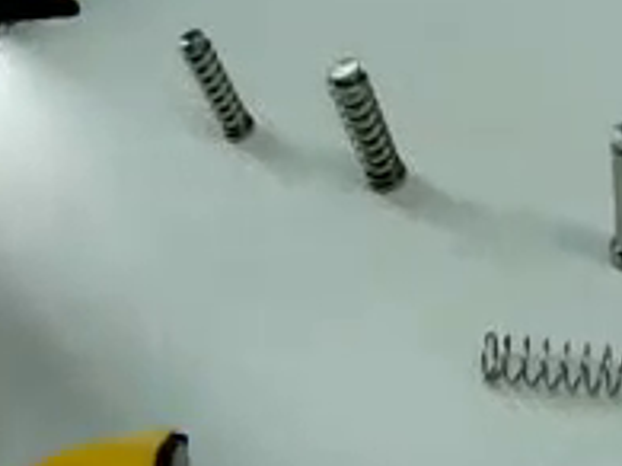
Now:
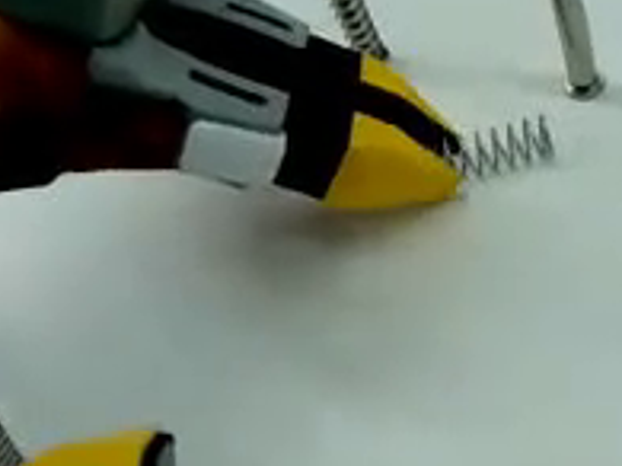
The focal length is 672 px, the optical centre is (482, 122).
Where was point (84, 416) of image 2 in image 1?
out of view
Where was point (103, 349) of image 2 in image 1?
out of view
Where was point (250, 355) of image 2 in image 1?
out of view
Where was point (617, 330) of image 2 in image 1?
out of view
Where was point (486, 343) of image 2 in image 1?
out of view
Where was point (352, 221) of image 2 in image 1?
hidden
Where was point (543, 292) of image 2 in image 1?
out of view
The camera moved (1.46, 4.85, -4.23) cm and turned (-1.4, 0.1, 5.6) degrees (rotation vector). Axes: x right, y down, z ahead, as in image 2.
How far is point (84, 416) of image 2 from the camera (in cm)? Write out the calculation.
Same point in image 1: out of view, so can't triangulate
Estimated depth ≈ 21.0 cm
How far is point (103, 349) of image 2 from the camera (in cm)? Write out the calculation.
Same point in image 1: out of view, so can't triangulate
Estimated depth ≈ 23.2 cm
